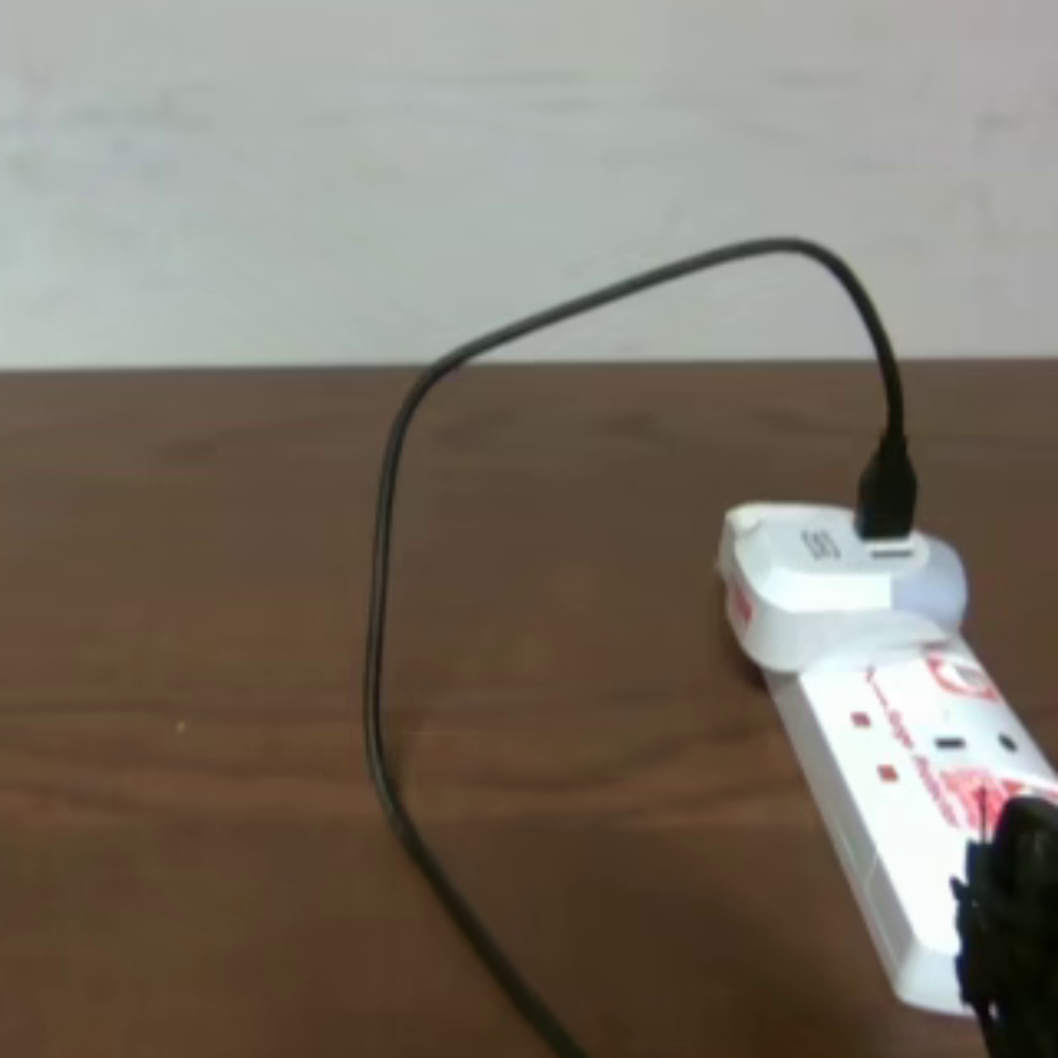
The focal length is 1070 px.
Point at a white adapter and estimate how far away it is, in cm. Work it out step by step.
Pixel: (842, 604)
Endpoints: (807, 778), (996, 694)
Apparent size = √((996 - 807)² + (778 - 694)²) = 207 px
True size ≈ 6.2 cm
Distance = focal length · true size / apparent size = 1070 · 6.2 / 207 = 32.0 cm
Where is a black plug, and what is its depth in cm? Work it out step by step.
Pixel: (884, 505)
Endpoints: (886, 436), (886, 538)
Apparent size = 538 - 436 = 102 px
True size ≈ 3.3 cm
Distance = focal length · true size / apparent size = 1070 · 3.3 / 102 = 34.6 cm
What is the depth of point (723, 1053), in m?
0.251
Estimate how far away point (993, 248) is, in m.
0.574
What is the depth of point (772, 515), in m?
0.367
